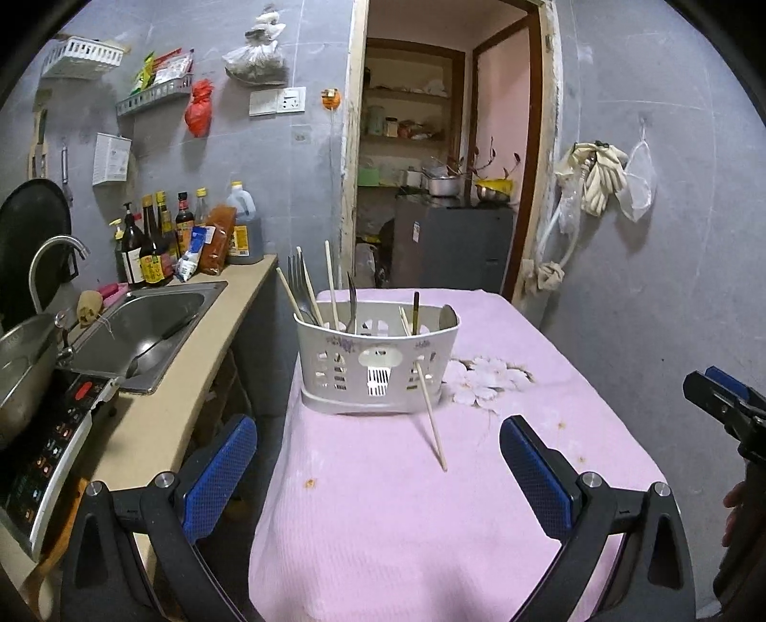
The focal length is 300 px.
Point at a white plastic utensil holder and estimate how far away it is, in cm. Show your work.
Position in the image: (363, 372)
Endpoints: (300, 358), (450, 356)
Apparent size = √((450 - 300)² + (358 - 356)²) = 150 px
Physical size ≈ 17.5 cm
Depth = focal length × physical size / apparent size = 300 × 17.5 / 150 = 35.0 cm
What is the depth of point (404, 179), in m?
1.911
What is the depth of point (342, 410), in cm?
35.9
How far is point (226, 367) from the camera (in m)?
0.904
